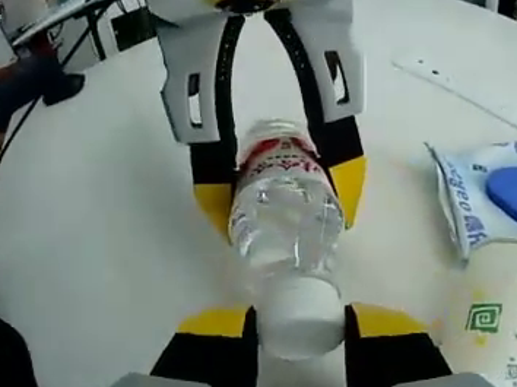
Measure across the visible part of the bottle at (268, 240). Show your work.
True size ≈ 4.5 cm
Edges: (231, 240), (336, 240)
Size in the image = 336 − 231 = 105 px
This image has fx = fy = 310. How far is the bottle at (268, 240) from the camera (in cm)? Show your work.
Depth = focal length × true size / size in the image = 310 × 4.5 / 105 = 13.3 cm
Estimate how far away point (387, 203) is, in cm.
23.6
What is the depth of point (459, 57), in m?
0.429
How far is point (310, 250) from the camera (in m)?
0.125
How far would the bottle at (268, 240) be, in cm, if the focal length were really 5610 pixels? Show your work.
Depth = focal length × true size / size in the image = 5610 × 4.5 / 105 = 240.4 cm
